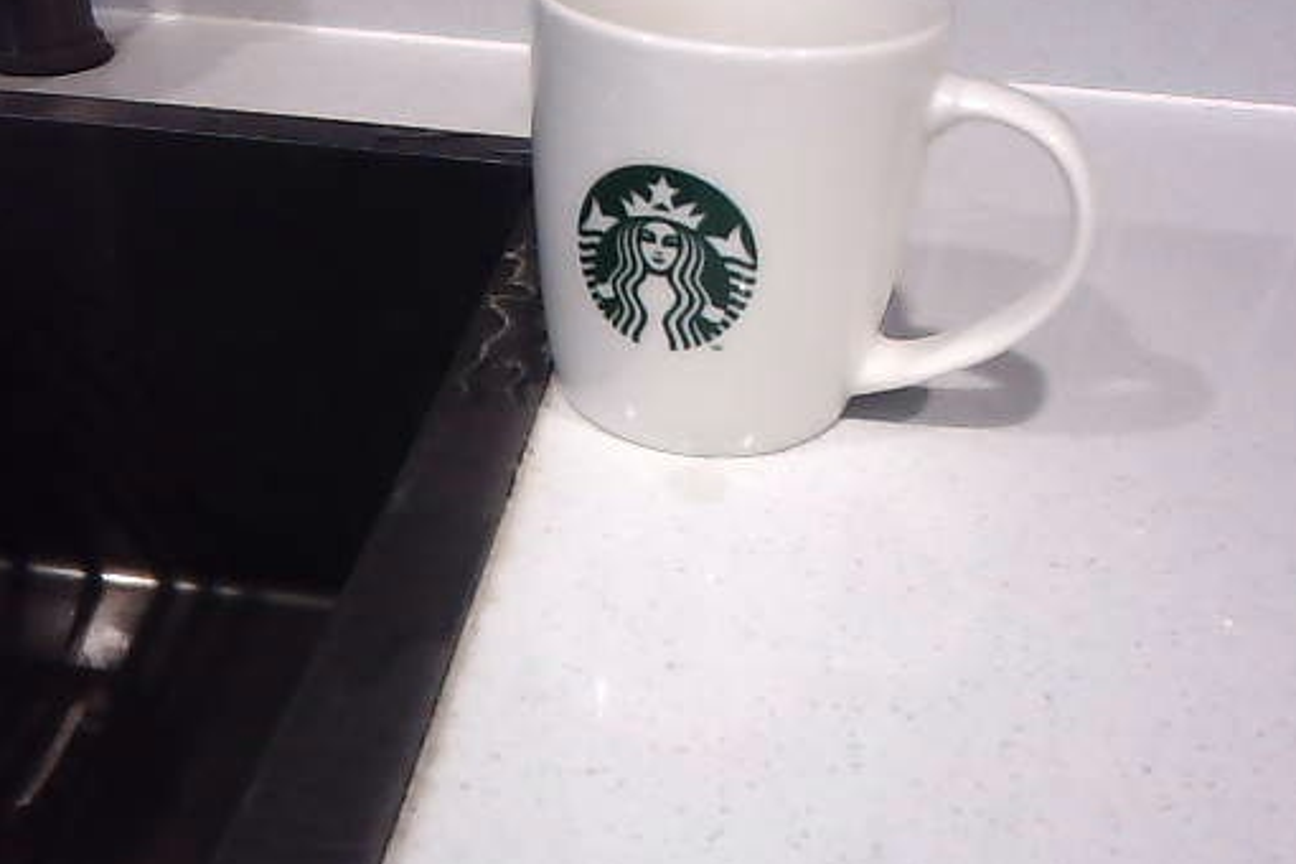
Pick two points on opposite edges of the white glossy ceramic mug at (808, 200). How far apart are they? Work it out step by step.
True span ≈ 11.5 cm
Opposite edges: (534, 200), (1093, 200)
Span in the image = 1093 - 534 = 559 px
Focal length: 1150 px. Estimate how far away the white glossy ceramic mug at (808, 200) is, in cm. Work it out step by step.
Depth = focal length * true span / span in the image = 1150 * 11.5 / 559 = 23.7 cm
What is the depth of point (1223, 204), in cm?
39.5
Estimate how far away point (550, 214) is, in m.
0.252
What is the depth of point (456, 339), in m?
0.423
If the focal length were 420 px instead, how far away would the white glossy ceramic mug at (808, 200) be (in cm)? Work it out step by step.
Depth = focal length * true span / span in the image = 420 * 11.5 / 559 = 8.6 cm
